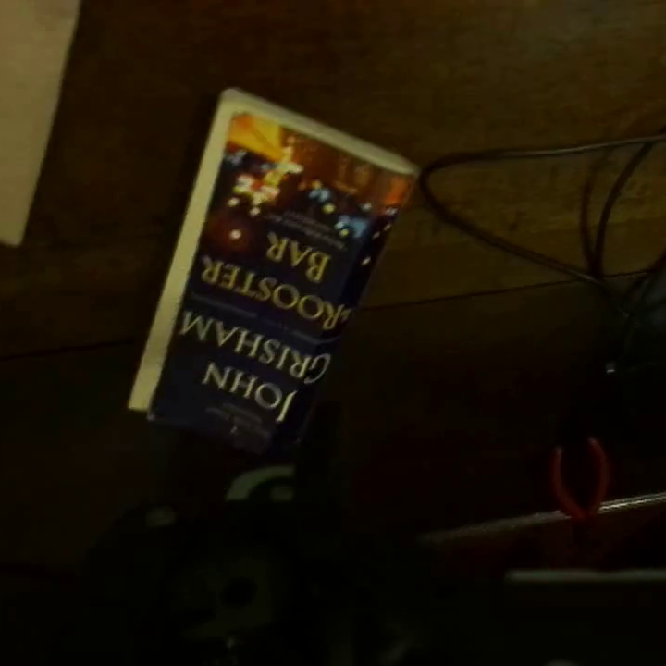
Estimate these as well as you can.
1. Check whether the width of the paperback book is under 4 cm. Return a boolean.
False
